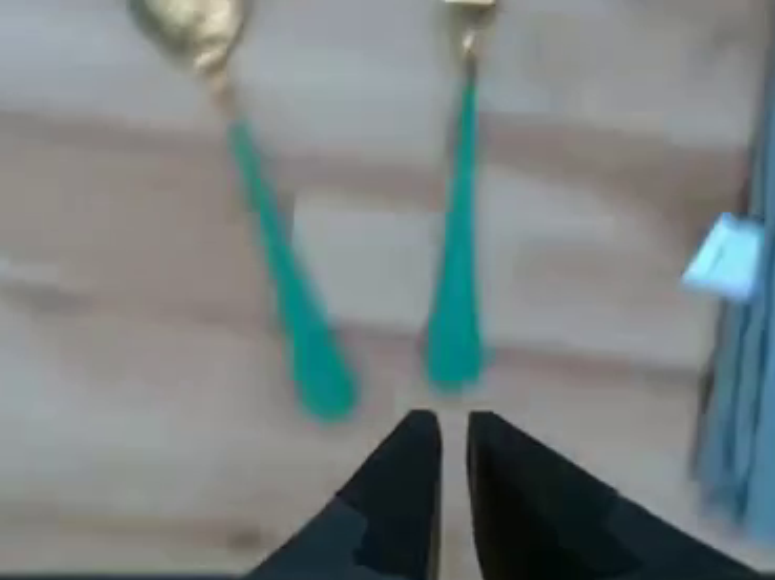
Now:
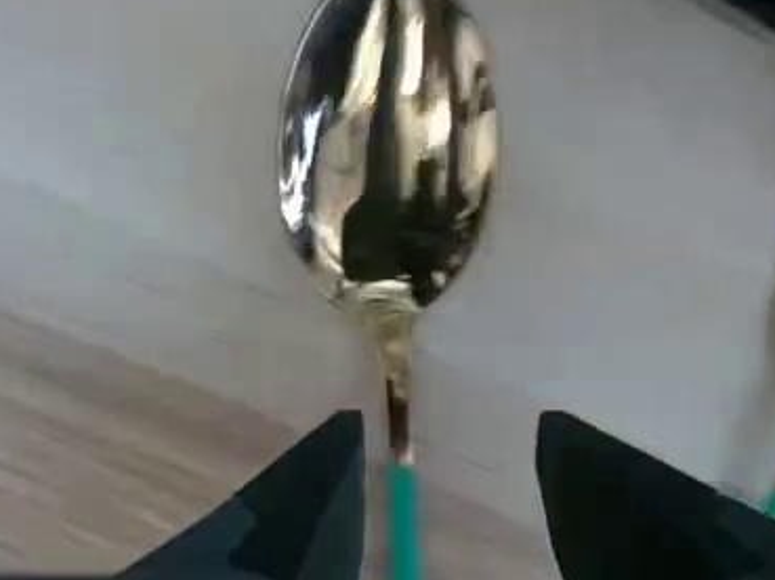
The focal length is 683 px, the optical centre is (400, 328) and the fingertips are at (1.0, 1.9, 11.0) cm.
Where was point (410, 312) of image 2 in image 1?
[224, 61]
